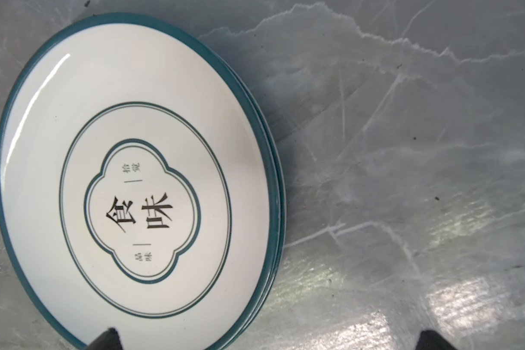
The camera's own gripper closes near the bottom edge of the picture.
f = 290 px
Q1. Tell me how far into the scene the white plate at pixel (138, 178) sits, measured from the camera.
A1. 6.4in

Q2. Looking at the image, is the white plate situated on the gripper's left or right?
A2. left

